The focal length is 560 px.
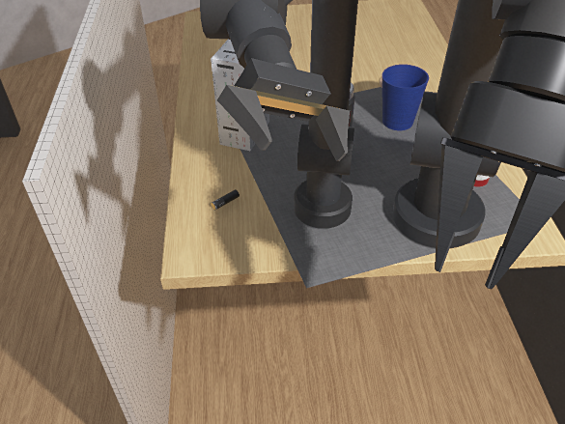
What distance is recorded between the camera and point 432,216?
87.3 cm

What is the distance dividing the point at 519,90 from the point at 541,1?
0.064 m

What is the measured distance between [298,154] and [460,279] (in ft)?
3.949

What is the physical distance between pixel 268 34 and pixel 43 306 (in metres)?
1.528

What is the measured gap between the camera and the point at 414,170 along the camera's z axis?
1.011 m

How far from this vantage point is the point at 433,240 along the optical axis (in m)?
0.864

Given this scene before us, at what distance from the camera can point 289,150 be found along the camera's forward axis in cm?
105.5

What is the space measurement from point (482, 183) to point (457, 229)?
15.7cm

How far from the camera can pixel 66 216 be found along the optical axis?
0.769m

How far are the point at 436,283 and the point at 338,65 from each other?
4.160 ft

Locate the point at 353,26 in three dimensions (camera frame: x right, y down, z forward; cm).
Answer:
(8.5, -22.5, 69.3)

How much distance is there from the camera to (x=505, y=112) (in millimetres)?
443

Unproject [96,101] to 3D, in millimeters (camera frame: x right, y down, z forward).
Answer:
(-324, -192, 965)

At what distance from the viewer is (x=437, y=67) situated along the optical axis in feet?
4.132

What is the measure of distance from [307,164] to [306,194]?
3.48 inches

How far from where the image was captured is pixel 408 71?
1078mm

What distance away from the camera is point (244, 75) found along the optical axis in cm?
49.4

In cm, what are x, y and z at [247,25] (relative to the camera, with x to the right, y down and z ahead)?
(-3.3, -17.4, 52.8)
